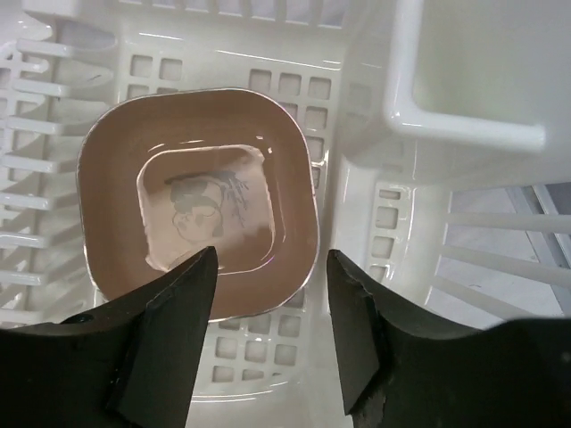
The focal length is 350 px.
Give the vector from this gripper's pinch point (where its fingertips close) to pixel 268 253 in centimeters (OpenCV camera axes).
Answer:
(-0.6, 0.8, 10.1)

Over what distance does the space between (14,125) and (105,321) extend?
229mm

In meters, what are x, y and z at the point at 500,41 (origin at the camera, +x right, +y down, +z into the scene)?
(0.100, -0.083, 0.162)

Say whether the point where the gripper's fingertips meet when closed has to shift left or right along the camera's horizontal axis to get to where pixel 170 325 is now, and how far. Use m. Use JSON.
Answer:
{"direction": "left", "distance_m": 0.024}

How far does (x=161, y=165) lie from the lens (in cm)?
24.9

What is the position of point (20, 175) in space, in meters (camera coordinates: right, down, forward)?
(-0.196, -0.033, 0.255)

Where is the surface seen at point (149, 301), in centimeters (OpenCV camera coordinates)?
(-3.4, 2.1, 8.7)

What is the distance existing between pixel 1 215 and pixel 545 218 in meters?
0.341

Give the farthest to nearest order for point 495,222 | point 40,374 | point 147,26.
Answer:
point 147,26
point 495,222
point 40,374

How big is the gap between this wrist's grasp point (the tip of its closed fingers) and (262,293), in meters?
0.087

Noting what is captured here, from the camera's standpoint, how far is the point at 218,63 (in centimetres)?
25.3

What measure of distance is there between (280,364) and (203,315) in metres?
0.147

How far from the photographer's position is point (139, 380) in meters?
0.072

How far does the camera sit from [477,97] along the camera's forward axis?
192 millimetres

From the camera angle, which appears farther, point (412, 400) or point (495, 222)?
point (495, 222)

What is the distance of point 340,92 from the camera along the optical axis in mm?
253

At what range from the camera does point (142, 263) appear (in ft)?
0.801

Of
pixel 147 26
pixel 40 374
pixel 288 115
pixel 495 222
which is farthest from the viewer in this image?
pixel 147 26

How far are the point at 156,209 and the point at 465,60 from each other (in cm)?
21.5

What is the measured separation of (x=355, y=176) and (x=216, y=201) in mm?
99

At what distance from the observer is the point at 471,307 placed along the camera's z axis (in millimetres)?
260

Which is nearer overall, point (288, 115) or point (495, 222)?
point (495, 222)

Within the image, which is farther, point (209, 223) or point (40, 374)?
point (209, 223)

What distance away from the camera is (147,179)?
0.248 metres

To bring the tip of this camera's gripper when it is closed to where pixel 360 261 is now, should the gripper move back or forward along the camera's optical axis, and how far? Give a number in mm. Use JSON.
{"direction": "forward", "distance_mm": 80}

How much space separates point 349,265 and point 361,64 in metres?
0.133

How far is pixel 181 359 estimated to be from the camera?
103 mm
